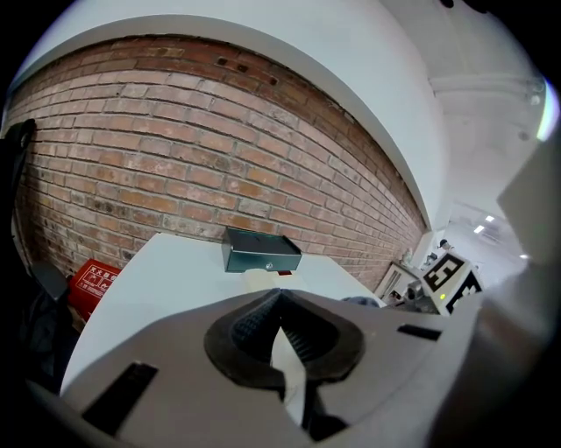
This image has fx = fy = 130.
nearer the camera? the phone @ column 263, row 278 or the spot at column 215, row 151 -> the phone @ column 263, row 278
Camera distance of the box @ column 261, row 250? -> 14.8 in
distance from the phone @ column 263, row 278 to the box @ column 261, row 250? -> 5.4 in
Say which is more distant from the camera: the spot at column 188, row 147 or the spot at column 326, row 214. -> the spot at column 326, row 214
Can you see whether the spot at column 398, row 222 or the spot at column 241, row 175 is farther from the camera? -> the spot at column 398, row 222
